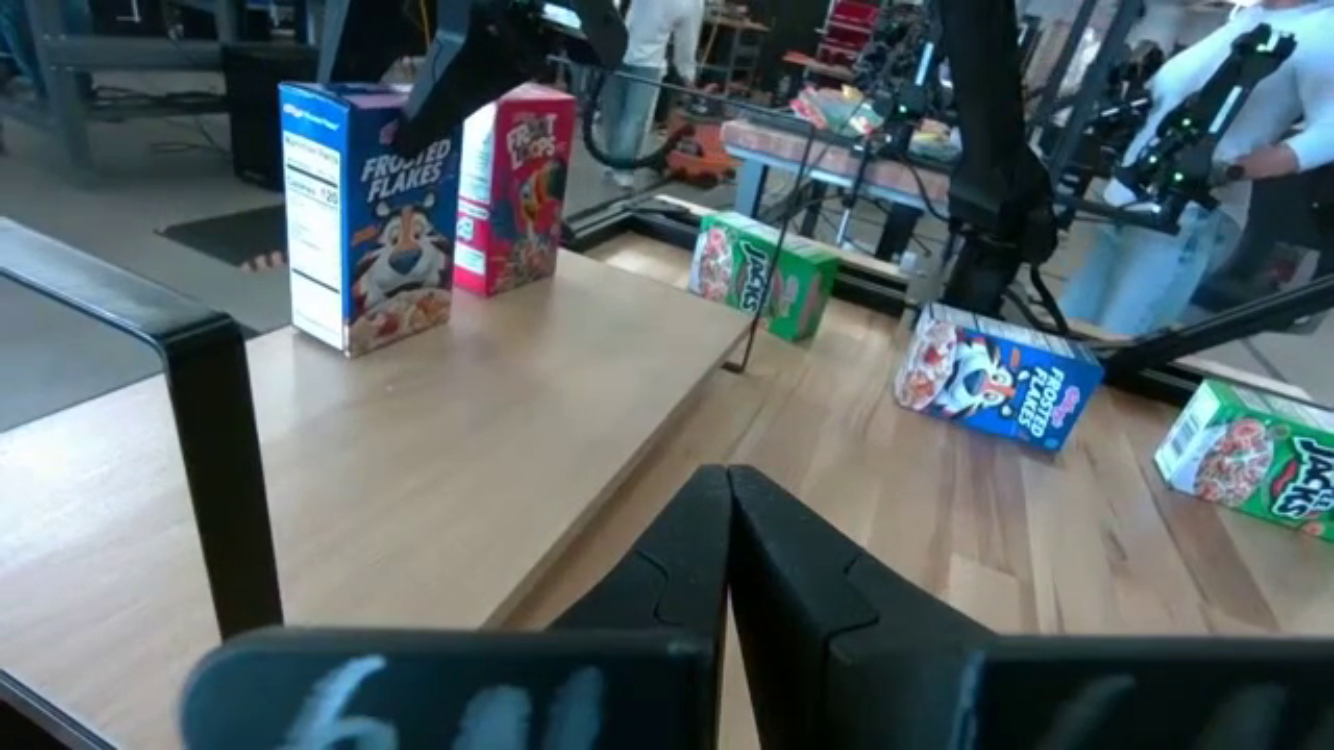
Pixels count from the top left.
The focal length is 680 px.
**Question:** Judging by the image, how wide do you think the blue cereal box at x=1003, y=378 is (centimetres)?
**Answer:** About 7.7 centimeters.

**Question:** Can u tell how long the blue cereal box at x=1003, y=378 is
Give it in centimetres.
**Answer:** About 12.3 centimeters.

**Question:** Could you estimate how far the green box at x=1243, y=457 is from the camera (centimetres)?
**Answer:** About 44.5 centimeters.

